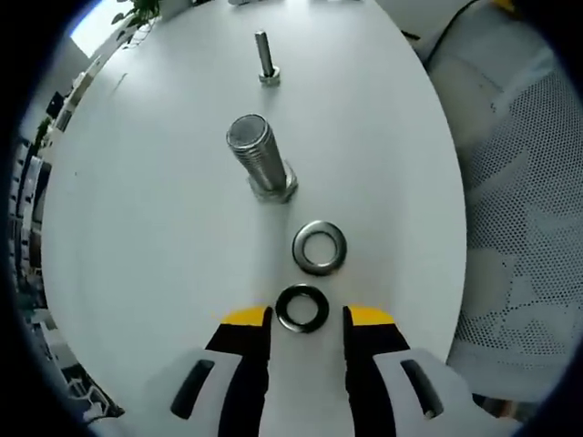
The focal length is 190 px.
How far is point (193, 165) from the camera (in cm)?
14.3
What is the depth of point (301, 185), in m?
0.139
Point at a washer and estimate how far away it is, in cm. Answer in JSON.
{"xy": [319, 227], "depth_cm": 13.3}
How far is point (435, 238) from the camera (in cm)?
13.2
